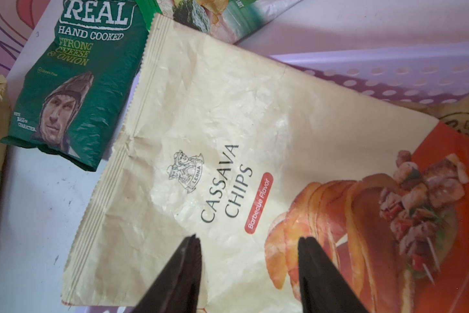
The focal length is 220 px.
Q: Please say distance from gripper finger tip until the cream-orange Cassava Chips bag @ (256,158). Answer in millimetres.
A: 67 millimeters
